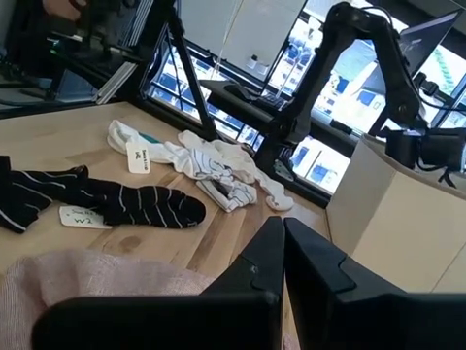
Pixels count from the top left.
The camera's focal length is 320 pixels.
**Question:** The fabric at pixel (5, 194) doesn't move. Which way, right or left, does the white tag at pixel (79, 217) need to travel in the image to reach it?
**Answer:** Left

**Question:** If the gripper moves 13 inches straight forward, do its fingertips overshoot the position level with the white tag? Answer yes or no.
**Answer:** Yes

